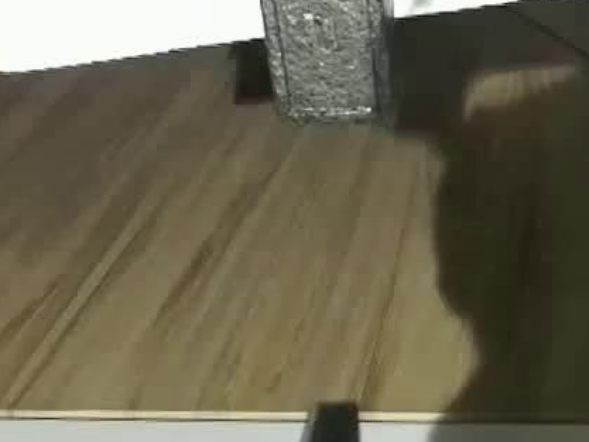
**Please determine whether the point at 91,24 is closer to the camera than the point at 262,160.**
yes

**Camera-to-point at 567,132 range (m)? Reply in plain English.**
From where the picture was taken, the point at 567,132 is about 1.009 meters away.

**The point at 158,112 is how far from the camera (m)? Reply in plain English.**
The scene depth at the point at 158,112 is 1.197 meters.

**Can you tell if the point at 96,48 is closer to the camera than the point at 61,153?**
yes

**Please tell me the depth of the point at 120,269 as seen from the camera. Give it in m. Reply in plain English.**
The camera sees the point at 120,269 at a depth of 0.892 meters.

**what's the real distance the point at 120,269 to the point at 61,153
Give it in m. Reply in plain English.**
The point at 61,153 lies at a distance from the point at 120,269 of about 0.274 meters.

